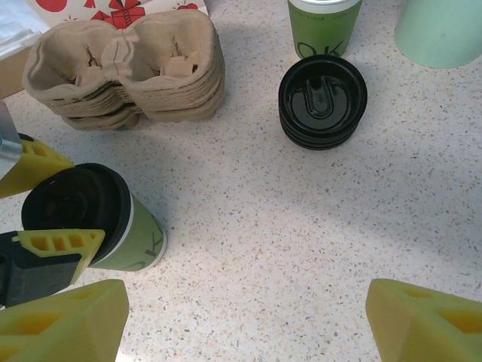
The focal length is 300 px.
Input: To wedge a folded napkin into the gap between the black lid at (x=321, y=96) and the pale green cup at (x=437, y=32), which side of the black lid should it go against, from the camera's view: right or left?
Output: right
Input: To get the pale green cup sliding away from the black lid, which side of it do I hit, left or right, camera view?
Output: left
